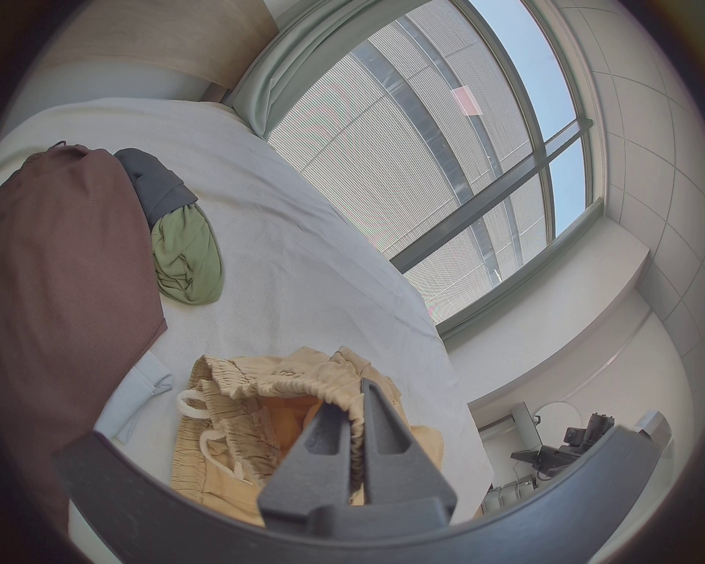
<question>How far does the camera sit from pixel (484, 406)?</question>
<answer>5.7 feet</answer>
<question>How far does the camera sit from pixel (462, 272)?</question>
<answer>5.3 feet</answer>
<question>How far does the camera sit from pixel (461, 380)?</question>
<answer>5.4 feet</answer>
